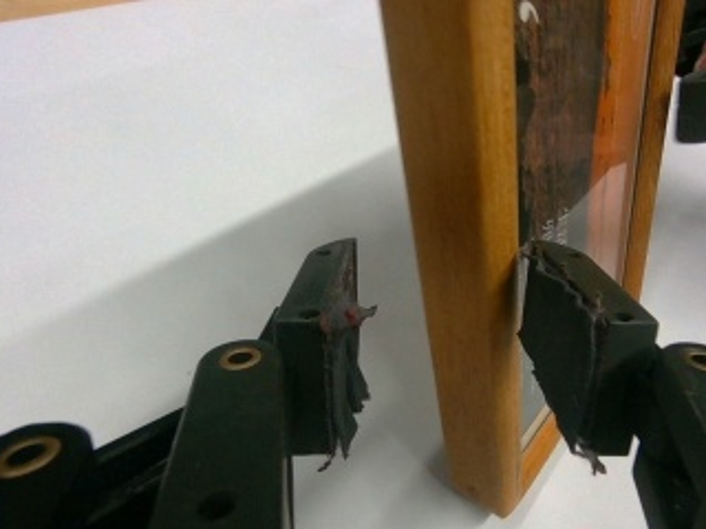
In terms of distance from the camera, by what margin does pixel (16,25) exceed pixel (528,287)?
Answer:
Around 0.210 metres
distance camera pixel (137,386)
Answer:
Around 0.168 metres
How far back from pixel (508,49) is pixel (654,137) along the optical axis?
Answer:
Around 0.089 metres
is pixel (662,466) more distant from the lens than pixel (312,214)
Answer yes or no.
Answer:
No
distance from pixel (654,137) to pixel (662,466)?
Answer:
Around 0.136 metres
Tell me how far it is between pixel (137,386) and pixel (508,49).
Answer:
Around 0.155 metres
